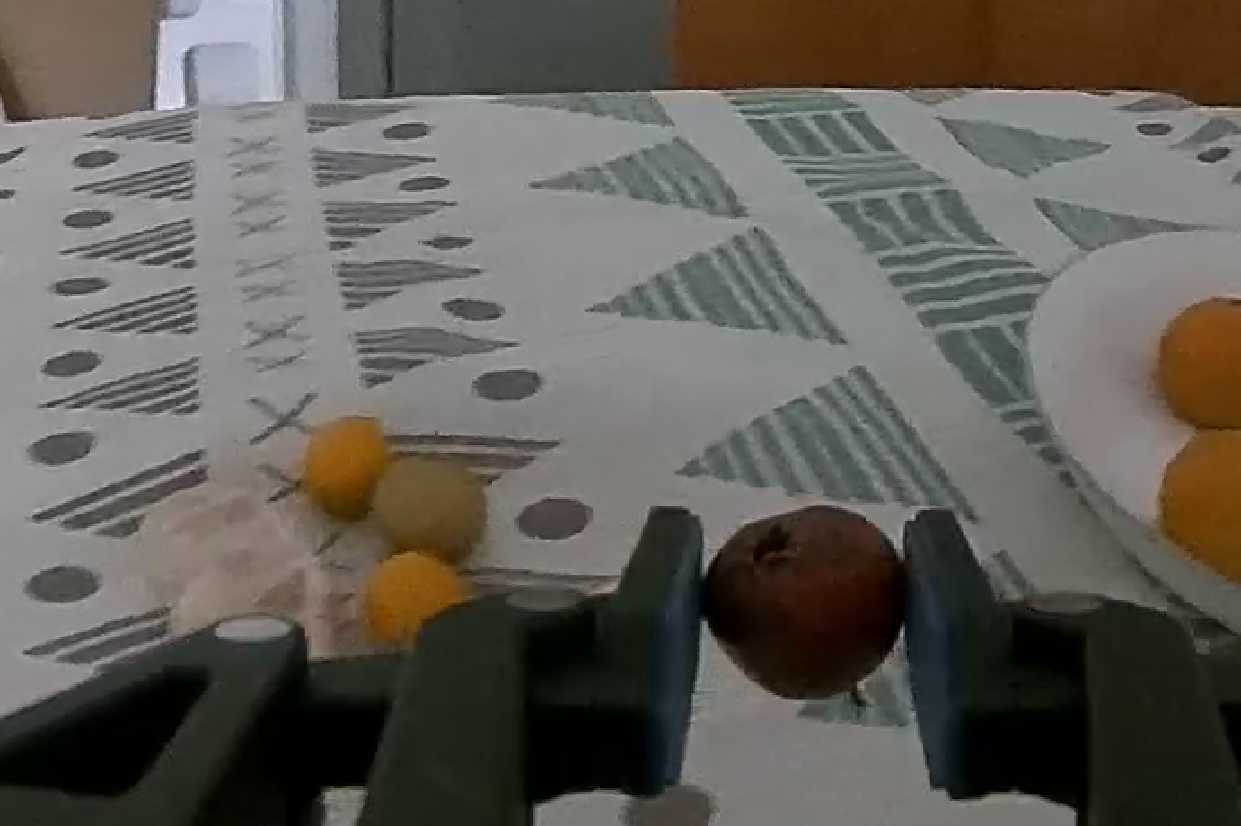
After swapping the positions of the dark red fruit at (807, 586) and the brownish-green round fruit at (428, 505) in an editor, which side of the dark red fruit at (807, 586) is the brownish-green round fruit at (428, 505) on, left or right? -> right
Which side of centre, right or left, is the only one the dark red fruit at (807, 586) is present in? -> right
If the dark red fruit at (807, 586) gets picked up only if it is not farther from the camera than the brownish-green round fruit at (428, 505), does the dark red fruit at (807, 586) get picked up? -> yes
With equal real widths, which would appear wider in the image: the dark red fruit at (807, 586) or the brownish-green round fruit at (428, 505)? -> the dark red fruit
Is the brownish-green round fruit at (428, 505) closest to the left or right edge of the photo? -> left
